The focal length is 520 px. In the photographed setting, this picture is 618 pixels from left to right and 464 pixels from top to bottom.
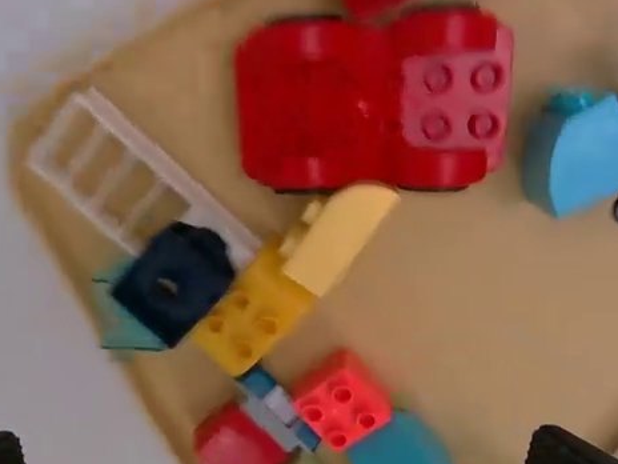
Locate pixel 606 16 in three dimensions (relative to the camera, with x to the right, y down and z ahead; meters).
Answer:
(0.109, -0.078, 0.203)

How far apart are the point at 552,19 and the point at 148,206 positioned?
0.180 metres

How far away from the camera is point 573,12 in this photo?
0.204 metres

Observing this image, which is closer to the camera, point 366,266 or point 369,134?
point 369,134

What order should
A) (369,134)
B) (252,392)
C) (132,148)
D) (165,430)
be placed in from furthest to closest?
(165,430) → (252,392) → (132,148) → (369,134)

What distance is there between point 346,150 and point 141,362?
0.502ft

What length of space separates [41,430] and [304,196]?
0.686 ft

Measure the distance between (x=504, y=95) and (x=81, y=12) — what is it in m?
0.179

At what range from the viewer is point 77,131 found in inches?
8.99

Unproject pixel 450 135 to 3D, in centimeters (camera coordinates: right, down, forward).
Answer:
(5.1, -3.4, 19.3)

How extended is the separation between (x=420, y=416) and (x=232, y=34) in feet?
0.636

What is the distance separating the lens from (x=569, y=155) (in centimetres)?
18.7

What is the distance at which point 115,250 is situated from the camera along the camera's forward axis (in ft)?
0.813

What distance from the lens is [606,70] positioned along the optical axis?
20.7 centimetres

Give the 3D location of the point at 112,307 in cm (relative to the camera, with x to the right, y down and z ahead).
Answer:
(-9.5, 3.6, 24.2)

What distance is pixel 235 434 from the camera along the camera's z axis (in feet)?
0.780

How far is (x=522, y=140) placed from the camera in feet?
0.711

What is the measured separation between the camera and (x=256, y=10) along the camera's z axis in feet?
0.705

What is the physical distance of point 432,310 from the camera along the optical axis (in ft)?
0.779

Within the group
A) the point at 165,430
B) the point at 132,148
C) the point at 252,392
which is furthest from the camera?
the point at 165,430

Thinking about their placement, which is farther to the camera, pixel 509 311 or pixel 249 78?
pixel 509 311

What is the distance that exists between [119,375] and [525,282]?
20.7 cm

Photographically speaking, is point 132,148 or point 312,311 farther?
point 312,311
